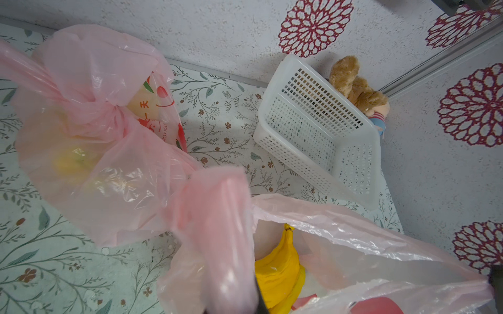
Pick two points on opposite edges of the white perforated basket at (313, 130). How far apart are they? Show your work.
Real span ≈ 35.0 cm
Opposite edges: (265, 90), (377, 178)
Span in pixels = √((377 - 265)² + (178 - 90)²) = 142 px
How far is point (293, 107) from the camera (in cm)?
53.7
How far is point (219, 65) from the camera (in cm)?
49.2
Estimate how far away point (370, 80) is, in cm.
63.7
